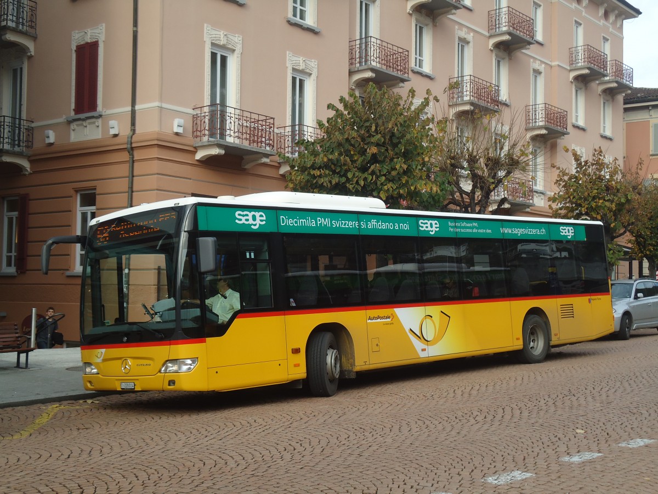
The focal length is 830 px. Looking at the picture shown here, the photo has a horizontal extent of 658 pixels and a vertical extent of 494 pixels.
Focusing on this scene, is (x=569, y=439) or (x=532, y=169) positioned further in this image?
(x=532, y=169)

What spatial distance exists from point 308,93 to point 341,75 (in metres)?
1.61

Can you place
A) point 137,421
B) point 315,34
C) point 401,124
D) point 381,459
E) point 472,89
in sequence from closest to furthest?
point 381,459, point 137,421, point 401,124, point 315,34, point 472,89

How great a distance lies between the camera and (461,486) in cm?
641

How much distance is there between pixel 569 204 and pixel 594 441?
25.3m

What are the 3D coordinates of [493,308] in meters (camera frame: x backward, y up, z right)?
(-15.70, -1.17, 3.12)

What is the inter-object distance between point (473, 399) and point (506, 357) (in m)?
7.75

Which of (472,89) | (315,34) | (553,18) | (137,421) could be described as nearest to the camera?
(137,421)

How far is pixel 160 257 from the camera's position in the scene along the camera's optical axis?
1089 centimetres

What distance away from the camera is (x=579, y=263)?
59.2 ft

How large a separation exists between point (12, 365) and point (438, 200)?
11.5 metres

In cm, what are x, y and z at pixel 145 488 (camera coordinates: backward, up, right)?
(-649, -189, -144)

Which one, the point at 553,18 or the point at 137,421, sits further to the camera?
the point at 553,18

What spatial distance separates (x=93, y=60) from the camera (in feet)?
70.6

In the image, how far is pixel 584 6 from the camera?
133 ft

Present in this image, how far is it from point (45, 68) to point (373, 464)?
18735mm

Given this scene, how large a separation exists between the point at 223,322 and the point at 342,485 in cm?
476

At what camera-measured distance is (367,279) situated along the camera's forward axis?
517 inches

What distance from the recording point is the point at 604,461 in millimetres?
7277

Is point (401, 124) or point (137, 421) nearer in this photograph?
point (137, 421)

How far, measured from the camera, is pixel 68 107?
22.1 meters

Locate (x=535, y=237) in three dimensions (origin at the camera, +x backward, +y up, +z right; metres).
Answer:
(-16.98, 0.20, 4.25)

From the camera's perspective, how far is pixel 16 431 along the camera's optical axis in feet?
31.8
